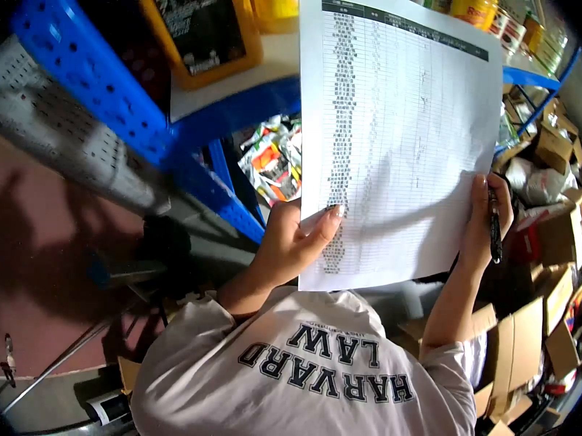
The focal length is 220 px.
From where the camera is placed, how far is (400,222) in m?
0.199

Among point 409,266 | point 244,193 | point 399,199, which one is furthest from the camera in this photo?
point 244,193

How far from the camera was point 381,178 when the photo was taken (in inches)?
7.33

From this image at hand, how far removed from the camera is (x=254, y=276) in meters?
0.226

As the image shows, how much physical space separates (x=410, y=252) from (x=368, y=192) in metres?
0.087

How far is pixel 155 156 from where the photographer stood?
222 mm

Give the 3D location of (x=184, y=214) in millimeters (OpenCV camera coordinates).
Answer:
(-754, -24, 1472)

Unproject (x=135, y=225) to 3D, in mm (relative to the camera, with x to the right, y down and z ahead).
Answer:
(-915, 42, 1086)

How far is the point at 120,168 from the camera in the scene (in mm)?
909

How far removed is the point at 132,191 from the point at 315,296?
47.94 inches

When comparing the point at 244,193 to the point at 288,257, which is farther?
the point at 244,193

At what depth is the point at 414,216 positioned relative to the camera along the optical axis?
198 mm

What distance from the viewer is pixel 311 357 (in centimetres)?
21.8

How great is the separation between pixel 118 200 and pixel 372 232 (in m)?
1.327

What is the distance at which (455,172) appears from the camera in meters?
0.180

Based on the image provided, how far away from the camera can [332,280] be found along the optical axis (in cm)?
22.4

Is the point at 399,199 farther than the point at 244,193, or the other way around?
the point at 244,193

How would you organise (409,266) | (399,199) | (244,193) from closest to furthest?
(399,199) < (409,266) < (244,193)

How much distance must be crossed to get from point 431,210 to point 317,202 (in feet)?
0.394

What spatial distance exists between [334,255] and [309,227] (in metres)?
0.039

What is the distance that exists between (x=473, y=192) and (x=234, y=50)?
0.968ft

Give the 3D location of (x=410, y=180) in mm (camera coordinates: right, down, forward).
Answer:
(111, -35, 184)
